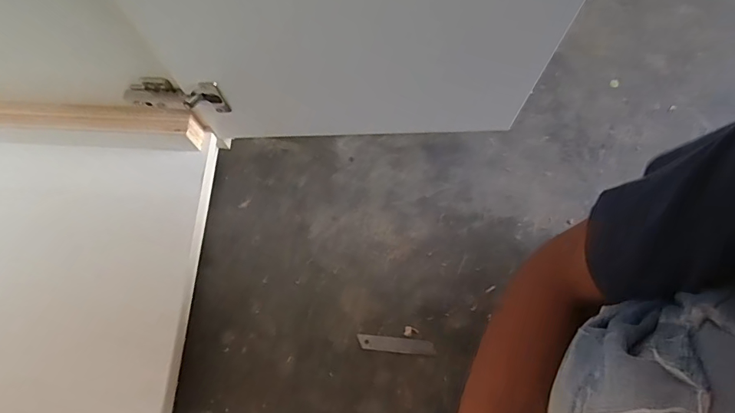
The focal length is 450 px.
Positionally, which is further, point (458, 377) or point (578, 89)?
point (578, 89)

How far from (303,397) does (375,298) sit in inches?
6.15

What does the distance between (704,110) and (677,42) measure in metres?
0.131

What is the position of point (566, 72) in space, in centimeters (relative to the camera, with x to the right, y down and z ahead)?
(31.2, -21.0, 70.0)

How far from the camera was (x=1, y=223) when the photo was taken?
58.3cm

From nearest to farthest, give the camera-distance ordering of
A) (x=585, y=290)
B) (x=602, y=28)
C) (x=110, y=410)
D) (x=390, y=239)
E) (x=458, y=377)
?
(x=585, y=290) < (x=110, y=410) < (x=458, y=377) < (x=390, y=239) < (x=602, y=28)

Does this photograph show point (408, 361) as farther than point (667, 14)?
No

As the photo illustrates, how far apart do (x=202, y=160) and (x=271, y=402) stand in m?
0.326

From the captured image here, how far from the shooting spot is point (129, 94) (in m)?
0.514

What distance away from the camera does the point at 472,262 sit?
620 mm

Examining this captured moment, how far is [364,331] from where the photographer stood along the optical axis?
1.958 ft

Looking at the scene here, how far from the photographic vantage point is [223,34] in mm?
441

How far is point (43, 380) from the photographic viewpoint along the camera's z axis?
1.700ft

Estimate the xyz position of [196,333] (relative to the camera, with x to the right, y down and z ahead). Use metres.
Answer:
(-0.229, 0.170, 0.600)

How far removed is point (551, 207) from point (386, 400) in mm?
348

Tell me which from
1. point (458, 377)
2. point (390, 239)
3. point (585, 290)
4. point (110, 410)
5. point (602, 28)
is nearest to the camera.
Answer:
point (585, 290)

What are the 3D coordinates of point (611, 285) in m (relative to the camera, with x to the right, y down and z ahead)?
(0.173, 0.056, 0.317)

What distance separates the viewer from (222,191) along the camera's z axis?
662mm

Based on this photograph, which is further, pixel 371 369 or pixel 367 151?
pixel 367 151

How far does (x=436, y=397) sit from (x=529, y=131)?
404mm

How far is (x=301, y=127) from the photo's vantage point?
598 mm

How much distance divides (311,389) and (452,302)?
0.713ft

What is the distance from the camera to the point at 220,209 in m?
0.654
